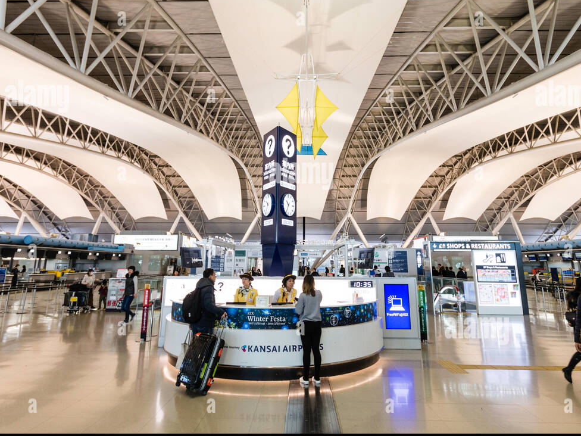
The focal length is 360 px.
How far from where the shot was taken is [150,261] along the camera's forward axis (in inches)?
1263

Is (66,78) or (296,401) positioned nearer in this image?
(296,401)

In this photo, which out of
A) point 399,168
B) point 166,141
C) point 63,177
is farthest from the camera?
point 63,177

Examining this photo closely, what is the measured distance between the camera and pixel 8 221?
4708 cm

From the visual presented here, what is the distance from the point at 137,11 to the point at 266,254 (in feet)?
30.0

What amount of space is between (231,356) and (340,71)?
9.98 meters

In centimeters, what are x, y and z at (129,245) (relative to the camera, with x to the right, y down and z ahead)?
(-1547, 260, 3525)

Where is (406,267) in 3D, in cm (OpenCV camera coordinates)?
(529, 221, 1631)

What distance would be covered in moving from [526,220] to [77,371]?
51.0 m

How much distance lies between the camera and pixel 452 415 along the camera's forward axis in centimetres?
438

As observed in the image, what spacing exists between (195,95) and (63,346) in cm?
1592

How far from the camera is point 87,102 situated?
1461 centimetres

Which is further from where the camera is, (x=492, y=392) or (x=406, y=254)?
(x=406, y=254)

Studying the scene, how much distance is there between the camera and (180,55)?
15391mm

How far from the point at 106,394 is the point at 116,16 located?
1195 centimetres

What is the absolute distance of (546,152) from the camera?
74.8ft

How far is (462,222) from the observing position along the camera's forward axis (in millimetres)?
45222

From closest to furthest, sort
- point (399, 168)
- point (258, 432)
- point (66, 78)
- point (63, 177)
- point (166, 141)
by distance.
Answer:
1. point (258, 432)
2. point (66, 78)
3. point (166, 141)
4. point (399, 168)
5. point (63, 177)

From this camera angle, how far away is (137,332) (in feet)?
34.0

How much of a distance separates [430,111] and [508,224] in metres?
36.2

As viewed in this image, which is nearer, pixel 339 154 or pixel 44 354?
pixel 44 354

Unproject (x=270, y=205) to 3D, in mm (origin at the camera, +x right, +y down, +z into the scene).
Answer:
(-529, -364, 9757)

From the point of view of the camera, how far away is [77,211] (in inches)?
1530
